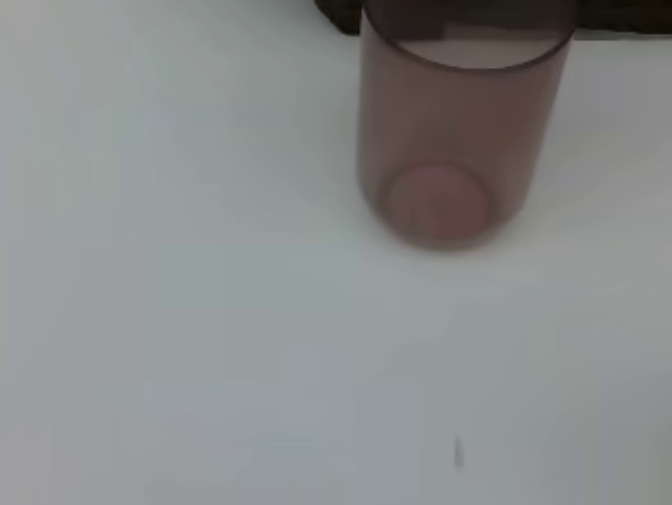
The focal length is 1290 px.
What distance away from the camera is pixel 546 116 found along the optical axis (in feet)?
1.417

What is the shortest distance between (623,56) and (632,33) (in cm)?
1.4

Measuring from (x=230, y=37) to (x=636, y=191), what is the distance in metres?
0.177

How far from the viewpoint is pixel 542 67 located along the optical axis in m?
0.395

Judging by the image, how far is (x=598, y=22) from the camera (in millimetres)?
540

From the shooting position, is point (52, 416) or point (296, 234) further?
point (296, 234)

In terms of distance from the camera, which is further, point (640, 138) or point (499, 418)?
point (640, 138)

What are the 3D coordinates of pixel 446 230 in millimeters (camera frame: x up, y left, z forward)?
(8, -39, 460)

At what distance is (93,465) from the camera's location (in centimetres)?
41.2

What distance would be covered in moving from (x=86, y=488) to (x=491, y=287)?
15.7cm

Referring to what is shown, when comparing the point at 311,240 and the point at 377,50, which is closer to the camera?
the point at 377,50

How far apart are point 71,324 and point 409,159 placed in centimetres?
12.9

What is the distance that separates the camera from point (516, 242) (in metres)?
0.477

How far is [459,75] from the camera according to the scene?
39.3cm

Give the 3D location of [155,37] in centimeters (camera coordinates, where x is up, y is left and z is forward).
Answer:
(9.0, 7.5, 53.6)

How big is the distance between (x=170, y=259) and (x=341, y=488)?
0.355 ft

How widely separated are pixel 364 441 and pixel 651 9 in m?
0.229

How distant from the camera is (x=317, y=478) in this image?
41.3cm

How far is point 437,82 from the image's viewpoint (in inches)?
15.63

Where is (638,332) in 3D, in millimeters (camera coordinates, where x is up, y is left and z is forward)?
(-28, -105, 455)

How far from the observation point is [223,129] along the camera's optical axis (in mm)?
506
